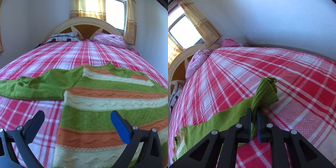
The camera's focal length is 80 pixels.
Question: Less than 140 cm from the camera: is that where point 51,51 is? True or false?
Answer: True

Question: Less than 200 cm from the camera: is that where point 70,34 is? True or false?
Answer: True

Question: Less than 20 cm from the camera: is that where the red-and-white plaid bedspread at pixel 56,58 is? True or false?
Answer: False

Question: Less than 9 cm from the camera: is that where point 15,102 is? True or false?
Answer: False

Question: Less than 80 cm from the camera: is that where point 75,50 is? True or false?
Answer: True

